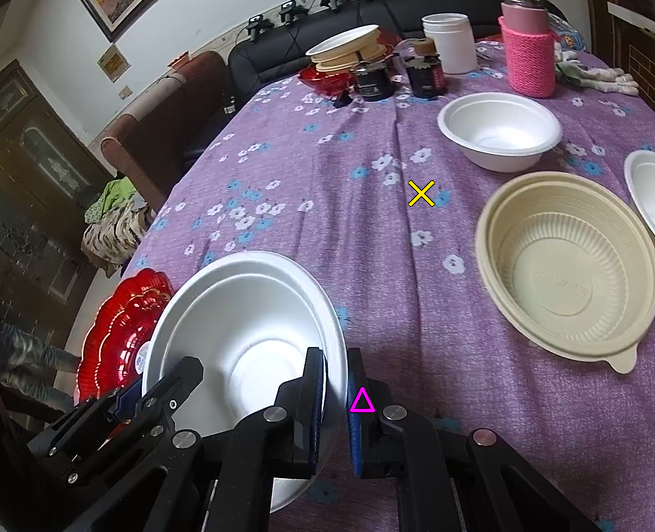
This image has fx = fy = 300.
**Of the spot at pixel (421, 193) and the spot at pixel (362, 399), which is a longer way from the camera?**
The spot at pixel (421, 193)

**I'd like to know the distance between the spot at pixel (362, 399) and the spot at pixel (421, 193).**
~0.239 m

